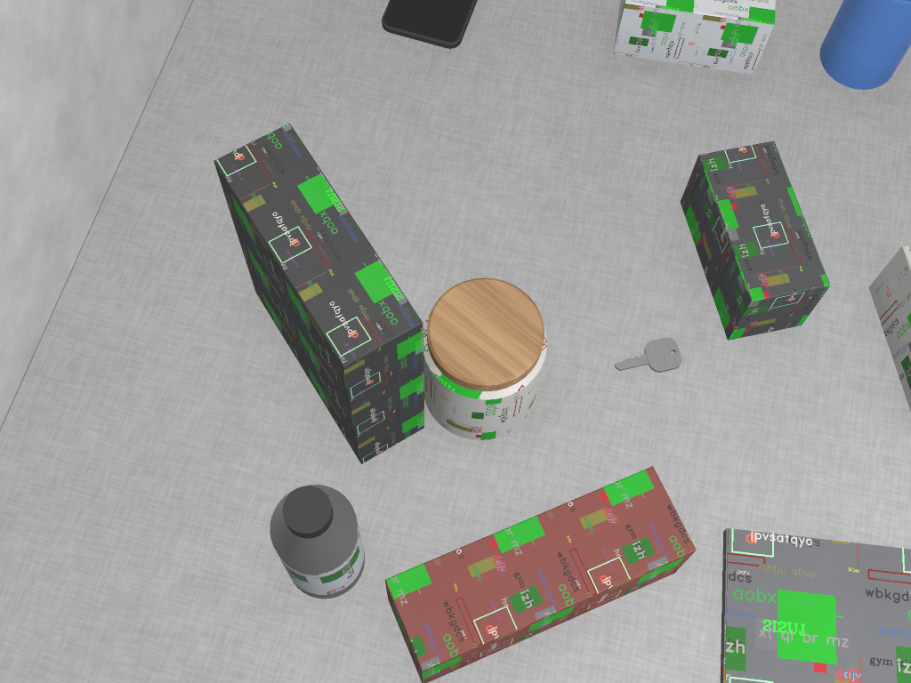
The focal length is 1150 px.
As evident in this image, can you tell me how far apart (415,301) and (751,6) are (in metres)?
0.372

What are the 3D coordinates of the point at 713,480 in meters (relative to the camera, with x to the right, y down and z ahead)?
(0.194, 0.104, 0.866)

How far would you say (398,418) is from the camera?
2.699 feet

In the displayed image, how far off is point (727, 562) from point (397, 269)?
1.118ft

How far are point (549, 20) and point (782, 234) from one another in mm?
310

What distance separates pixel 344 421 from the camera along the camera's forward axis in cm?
82.2

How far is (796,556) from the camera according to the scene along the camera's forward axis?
32.82 inches

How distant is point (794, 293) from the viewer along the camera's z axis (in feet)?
2.781

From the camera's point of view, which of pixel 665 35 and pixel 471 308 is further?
pixel 665 35

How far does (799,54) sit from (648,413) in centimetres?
37.2

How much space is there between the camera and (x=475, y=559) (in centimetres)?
76.3

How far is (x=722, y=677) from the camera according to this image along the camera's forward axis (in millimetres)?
802

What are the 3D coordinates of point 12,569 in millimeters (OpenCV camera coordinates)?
(-318, 164, 829)

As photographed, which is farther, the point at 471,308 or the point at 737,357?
the point at 737,357

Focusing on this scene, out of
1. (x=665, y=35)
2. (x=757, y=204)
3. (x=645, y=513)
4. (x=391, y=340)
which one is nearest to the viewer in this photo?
(x=391, y=340)

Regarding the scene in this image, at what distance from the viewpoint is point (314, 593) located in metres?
0.810

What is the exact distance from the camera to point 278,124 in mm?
982
